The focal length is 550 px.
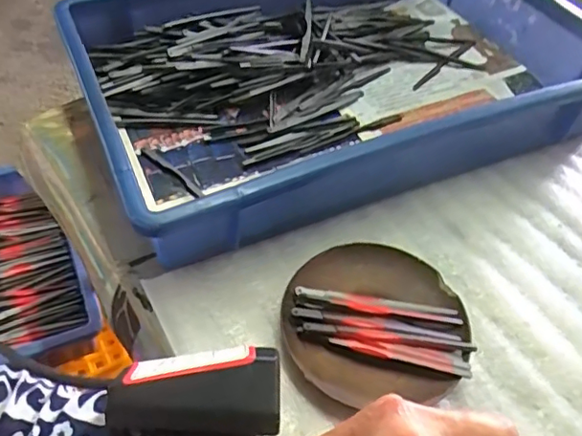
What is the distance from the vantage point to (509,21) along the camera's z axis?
558 mm

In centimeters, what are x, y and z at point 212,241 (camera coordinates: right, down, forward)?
(-5.4, 1.6, 37.5)

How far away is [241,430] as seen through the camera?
219mm

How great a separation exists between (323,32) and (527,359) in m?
0.335

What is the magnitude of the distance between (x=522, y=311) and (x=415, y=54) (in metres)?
0.290

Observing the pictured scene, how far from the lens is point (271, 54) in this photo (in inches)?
19.54

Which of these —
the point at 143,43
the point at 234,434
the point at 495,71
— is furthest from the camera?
the point at 495,71

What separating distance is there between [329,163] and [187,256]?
0.380 feet

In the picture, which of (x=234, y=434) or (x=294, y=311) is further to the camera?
(x=294, y=311)

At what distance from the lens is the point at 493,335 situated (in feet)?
1.236

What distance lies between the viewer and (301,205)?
0.386m

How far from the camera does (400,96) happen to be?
527 mm

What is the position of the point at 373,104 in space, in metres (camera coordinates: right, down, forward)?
(0.075, -0.104, 0.513)

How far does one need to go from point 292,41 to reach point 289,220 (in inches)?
8.52

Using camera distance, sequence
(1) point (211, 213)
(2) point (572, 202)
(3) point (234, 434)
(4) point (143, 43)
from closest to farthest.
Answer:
(3) point (234, 434) → (1) point (211, 213) → (2) point (572, 202) → (4) point (143, 43)

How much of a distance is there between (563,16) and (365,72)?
0.582ft

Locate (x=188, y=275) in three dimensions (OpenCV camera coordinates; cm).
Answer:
(-7.3, 4.1, 39.0)

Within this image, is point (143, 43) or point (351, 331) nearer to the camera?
point (351, 331)

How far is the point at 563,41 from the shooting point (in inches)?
20.39

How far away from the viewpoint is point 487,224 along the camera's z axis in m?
0.437

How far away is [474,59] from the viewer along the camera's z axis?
0.568 metres

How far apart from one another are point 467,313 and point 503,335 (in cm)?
2.9

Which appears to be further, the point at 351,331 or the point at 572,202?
the point at 572,202
